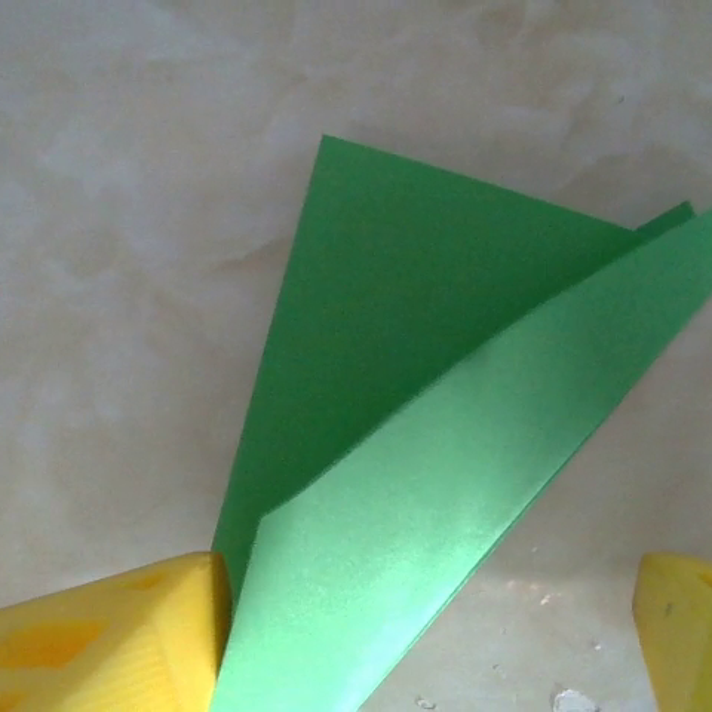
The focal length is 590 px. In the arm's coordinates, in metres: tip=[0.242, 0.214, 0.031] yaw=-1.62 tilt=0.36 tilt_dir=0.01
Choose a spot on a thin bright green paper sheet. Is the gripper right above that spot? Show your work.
Thin bright green paper sheet: at (465, 322)
Where the gripper would land: (434, 582)
Error right in the picture ≈ 0.006 m
Error up in the picture ≈ 0.041 m
Picture right, in the arm's axes = (cos(yaw), sin(yaw)) = (cos(-1.62), sin(-1.62)) = (-0.049, -0.999)
Picture up, in the arm's axes = (-sin(yaw), cos(yaw)) = (0.999, -0.049)
Move = error right * picture right + error up * picture up = 0.006 * (-0.049, -0.999) + 0.041 * (0.999, -0.049) = (0.041, -0.008) m
Goal = tip + move = (0.242, 0.214) + (0.041, -0.008) = (0.283, 0.206) m
Length of the move = sqrt(0.041^2 + (-0.008)^2) = 0.042 m
Lined up (within 0.02 m)? 0.042 >= 0.02, so no
